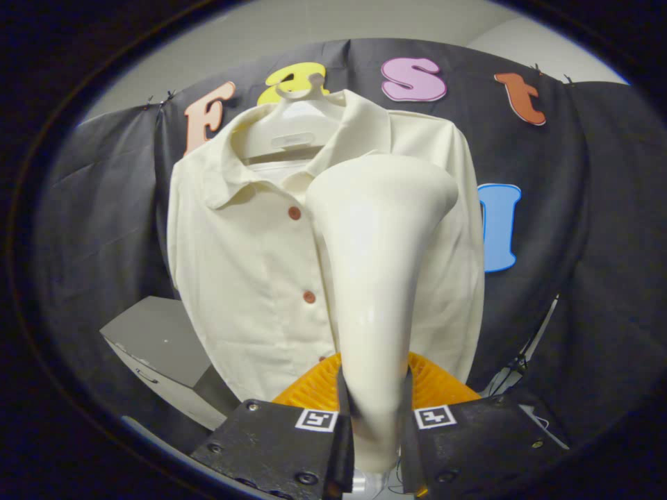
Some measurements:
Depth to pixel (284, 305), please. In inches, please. 9.7 inches
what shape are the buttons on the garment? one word Round
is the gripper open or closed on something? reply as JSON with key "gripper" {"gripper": "closed"}
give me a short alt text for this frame Gripper holding a white object before a cream shirt
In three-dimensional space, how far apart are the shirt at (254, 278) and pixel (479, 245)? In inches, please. 10.4 inches
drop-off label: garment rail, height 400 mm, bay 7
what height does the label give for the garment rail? The label gives the rail height as 400 mm.
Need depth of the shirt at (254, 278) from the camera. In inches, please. 9.8 inches
